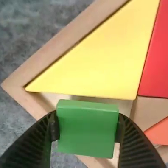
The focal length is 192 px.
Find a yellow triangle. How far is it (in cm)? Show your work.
Position in the image: (110, 62)
Endpoints: (90, 34), (137, 91)
Size in the image = sqrt((137 - 90)^2 + (91 - 34)^2) = 74 px
True size ≈ 4.7 cm
Depth = focal length * true size / size in the image = 192 * 4.7 / 74 = 12.2 cm
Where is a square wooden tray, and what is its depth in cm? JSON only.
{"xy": [20, 78], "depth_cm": 12.0}
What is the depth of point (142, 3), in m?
0.10
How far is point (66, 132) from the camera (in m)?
0.12
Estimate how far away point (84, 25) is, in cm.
10.8
